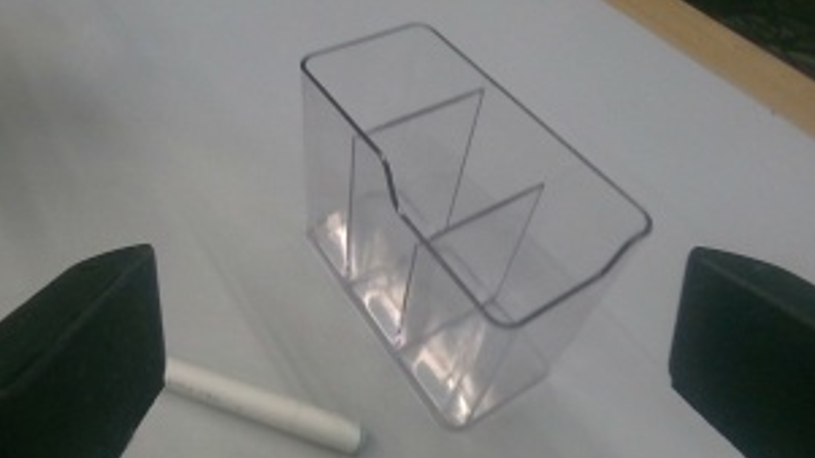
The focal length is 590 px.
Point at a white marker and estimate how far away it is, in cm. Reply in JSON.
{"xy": [193, 383], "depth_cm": 24.2}
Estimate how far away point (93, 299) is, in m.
0.073
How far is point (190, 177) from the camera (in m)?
0.323
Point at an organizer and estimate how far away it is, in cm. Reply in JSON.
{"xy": [472, 229], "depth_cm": 21.2}
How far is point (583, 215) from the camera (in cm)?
20.9
